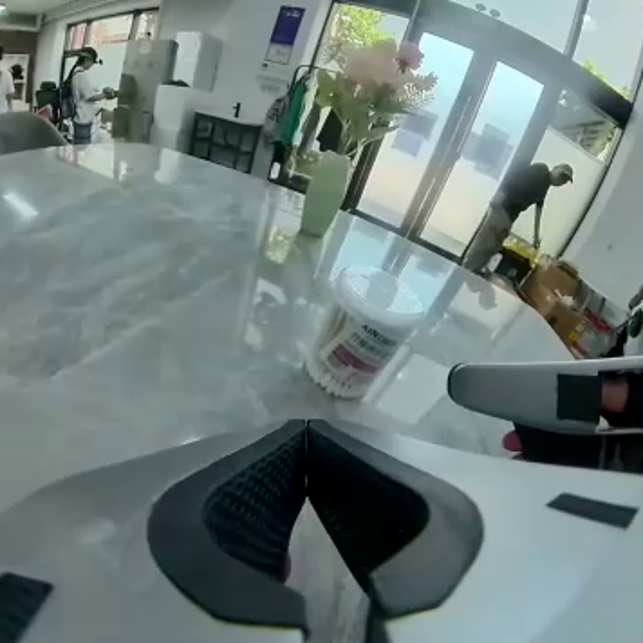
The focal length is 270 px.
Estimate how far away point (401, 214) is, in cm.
294.9
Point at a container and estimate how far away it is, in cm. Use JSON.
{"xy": [376, 313], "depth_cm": 14.6}
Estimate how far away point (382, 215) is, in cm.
305.1
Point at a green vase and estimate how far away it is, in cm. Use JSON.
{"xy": [327, 188], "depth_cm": 37.1}
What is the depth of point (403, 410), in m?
0.18
